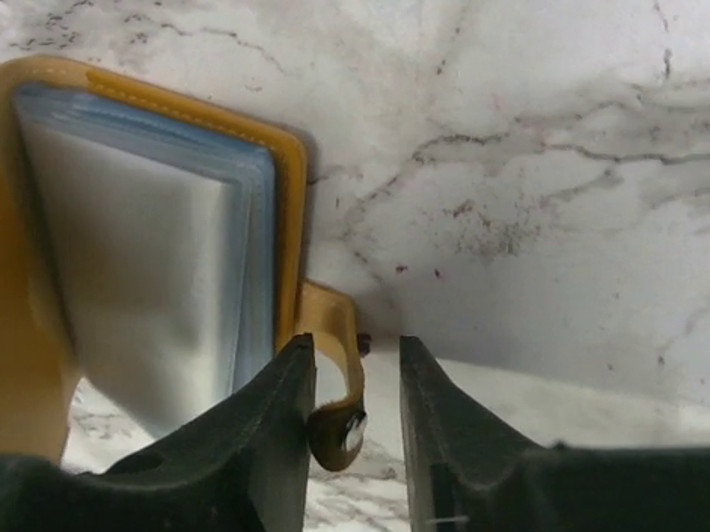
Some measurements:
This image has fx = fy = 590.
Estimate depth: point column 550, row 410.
14.8cm
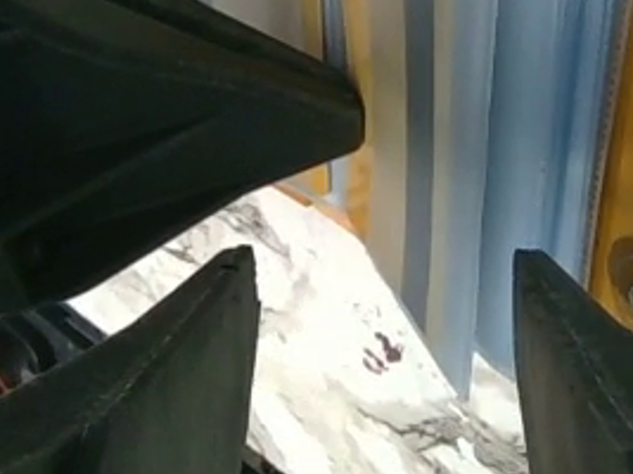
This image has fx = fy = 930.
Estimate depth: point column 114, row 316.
41.4cm
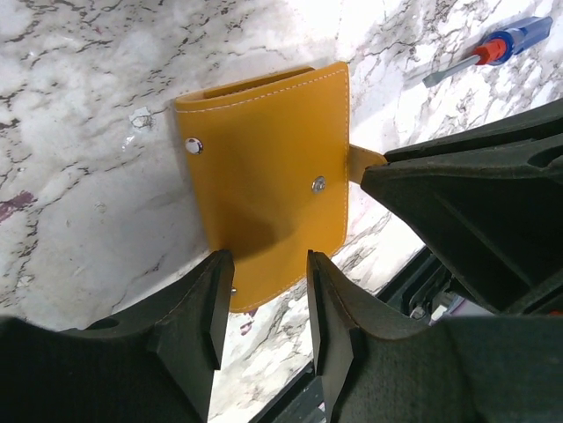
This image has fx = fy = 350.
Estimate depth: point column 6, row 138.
9.8cm
